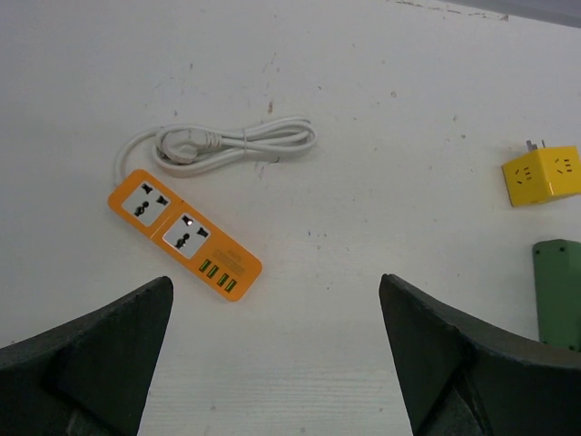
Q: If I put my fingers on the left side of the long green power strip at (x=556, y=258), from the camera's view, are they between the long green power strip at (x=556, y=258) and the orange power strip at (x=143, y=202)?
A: yes
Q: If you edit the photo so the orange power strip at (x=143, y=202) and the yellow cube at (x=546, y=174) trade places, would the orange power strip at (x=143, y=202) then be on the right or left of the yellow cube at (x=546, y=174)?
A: right
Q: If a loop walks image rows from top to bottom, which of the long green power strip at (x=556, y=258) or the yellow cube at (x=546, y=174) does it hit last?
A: the long green power strip
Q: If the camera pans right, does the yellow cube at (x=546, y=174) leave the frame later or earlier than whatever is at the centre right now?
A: later
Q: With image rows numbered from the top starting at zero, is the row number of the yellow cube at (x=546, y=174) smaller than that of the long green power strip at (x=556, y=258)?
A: yes
